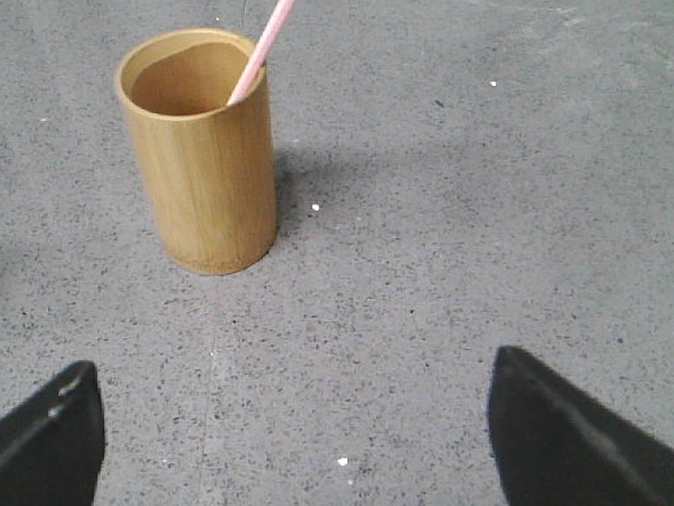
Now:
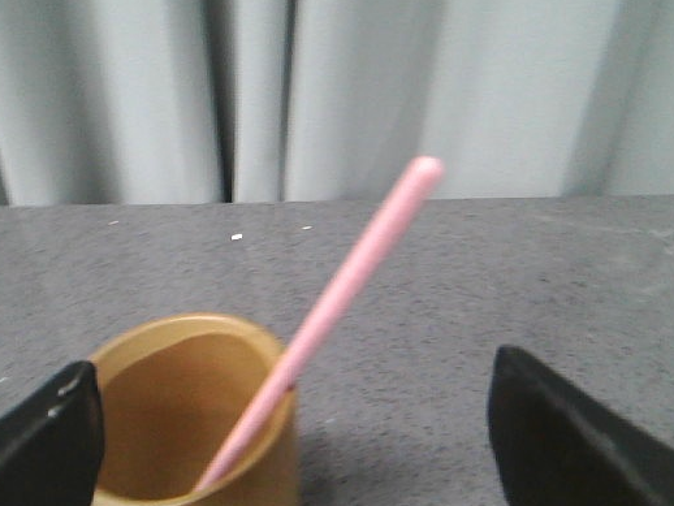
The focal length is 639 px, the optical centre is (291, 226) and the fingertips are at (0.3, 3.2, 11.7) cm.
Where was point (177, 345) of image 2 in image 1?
[185, 51]
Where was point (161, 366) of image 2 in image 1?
[176, 66]
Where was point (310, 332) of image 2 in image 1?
[275, 21]
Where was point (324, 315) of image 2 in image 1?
[284, 7]
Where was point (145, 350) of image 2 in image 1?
[162, 53]
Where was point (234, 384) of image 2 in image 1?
[228, 83]
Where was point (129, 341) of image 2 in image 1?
[148, 47]
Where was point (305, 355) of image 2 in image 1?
[273, 36]
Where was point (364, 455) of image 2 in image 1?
[320, 160]
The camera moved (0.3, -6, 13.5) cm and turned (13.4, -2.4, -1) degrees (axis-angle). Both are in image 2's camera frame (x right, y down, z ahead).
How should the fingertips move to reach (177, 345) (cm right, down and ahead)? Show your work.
Same point in image 1: (185, 51)
Lens distortion: small
Without the rotation = (185, 51) rotated by (-13.4, 2.4, 1) degrees = (217, 204)
Disparity in y = 204 − 345 = -141 px
Pixels from centre = 204 − 226 = -22 px
Depth = (focal length × move down − pixels from centre × move ahead) ÷ disparity = (639 × (-6) − (-22) × 13.5) ÷ (-141) = (-3834 − (-297)) ÷ (-141) = -3537 ÷ (-141) = 25.1 cm
Right of the camera = (x − centre x) × depth ÷ focal length = (177 − 291) × 25.1 ÷ 639 = -4.5 cm
Down from the camera = (y − centre y) × depth ÷ focal length = (345 − 226) × 25.1 ÷ 639 = 4.7 cm
From the fingertips = (right, down, depth) − fingertips = (-4.5, 4.7, 25.1) − (0.3, 3.2, 11.7) = (-4.8, 1.5, 13.4) cm
Between the fingers? no
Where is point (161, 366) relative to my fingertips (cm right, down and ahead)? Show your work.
Same point in image 1: (176, 66)
Lens distortion: small
Without the rotation = (176, 66) rotated by (-13.4, 2.4, 1) degrees = (208, 218)
Disparity in y = 218 − 366 = -148 px
Pixels from centre = 218 − 226 = -8 px
Depth = (focal length × move down − pixels from centre × move ahead) ÷ disparity = (639 × (-6) − (-8) × 13.5) ÷ (-148) = (-3834 − (-108)) ÷ (-148) = -3726 ÷ (-148) = 25.2 cm
Right of the camera = (x − centre x) × depth ÷ focal length = (161 − 291) × 25.2 ÷ 639 = -5.1 cm
Down from the camera = (y − centre y) × depth ÷ focal length = (366 − 226) × 25.2 ÷ 639 = 5.5 cm
From the fingertips = (right, down, depth) − fingertips = (-5.1, 5.5, 25.2) − (0.3, 3.2, 11.7) = (-5.4, 2.3, 13.5) cm
Between the fingers? no
